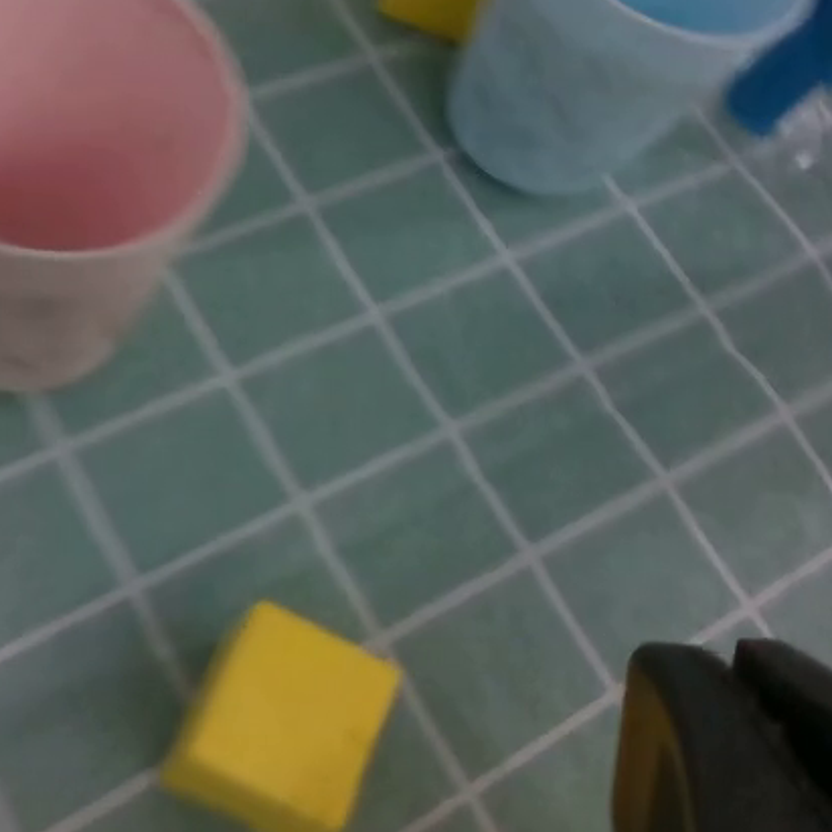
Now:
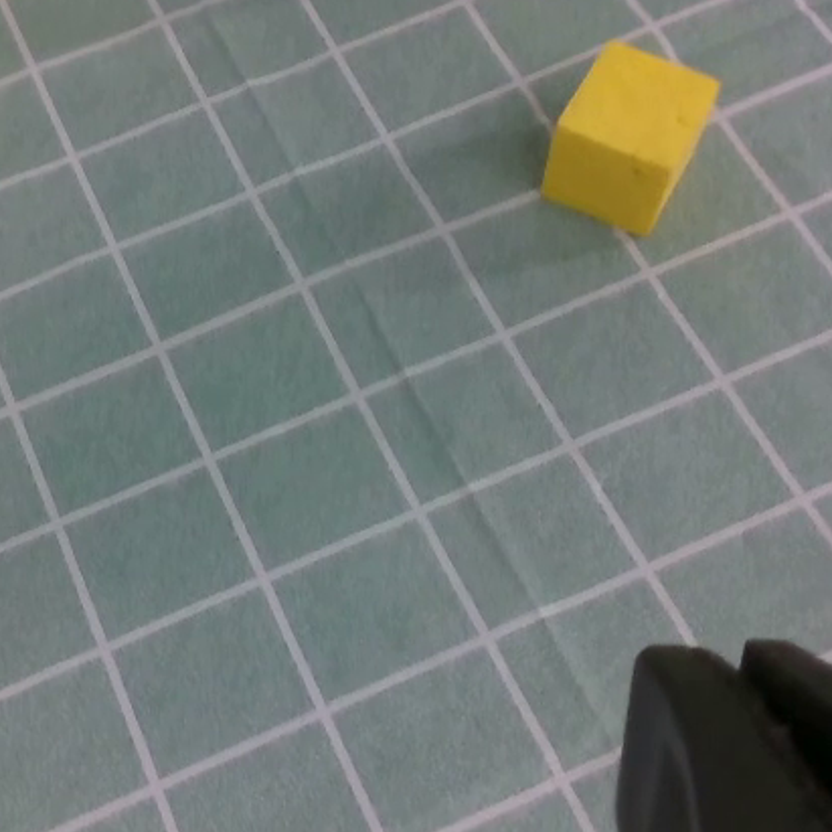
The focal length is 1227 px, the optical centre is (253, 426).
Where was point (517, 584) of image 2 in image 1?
out of view
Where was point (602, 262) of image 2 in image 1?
out of view
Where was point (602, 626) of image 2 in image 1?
out of view
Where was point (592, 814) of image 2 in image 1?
out of view
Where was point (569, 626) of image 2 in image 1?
out of view
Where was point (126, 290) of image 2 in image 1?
out of view
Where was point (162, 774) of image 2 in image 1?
out of view
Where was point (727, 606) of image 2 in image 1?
out of view
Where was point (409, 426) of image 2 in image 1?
out of view
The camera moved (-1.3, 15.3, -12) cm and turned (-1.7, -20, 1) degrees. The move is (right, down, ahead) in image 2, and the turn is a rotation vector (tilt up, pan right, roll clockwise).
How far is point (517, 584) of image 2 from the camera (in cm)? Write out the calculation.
In image 1: out of view, so can't triangulate
Depth by eye ≈ 35.1 cm
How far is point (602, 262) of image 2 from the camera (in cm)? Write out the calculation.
In image 1: out of view, so can't triangulate
Depth by eye ≈ 39.6 cm
